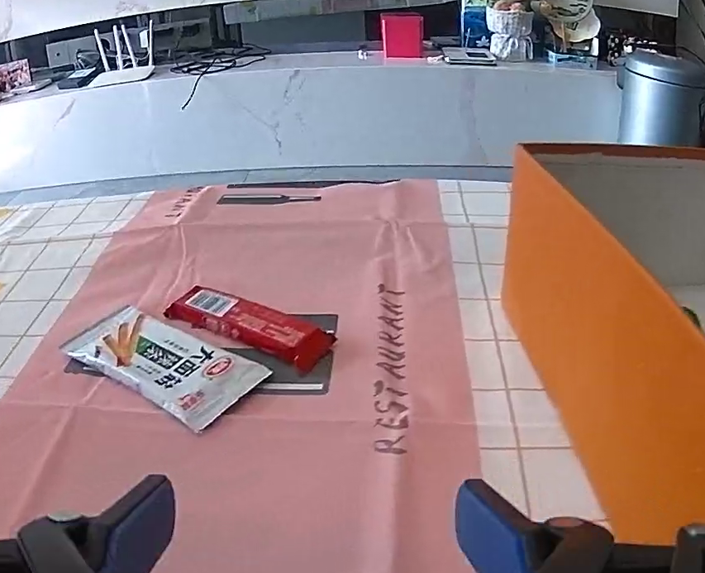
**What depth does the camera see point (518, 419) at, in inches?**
12.9 inches.

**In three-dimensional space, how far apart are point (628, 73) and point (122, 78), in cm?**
144.5 centimetres.

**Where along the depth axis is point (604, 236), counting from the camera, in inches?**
10.2 inches.

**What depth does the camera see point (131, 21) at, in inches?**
70.9 inches.

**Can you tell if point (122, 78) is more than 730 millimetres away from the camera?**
Yes.

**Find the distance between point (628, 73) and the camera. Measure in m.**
1.508 metres.

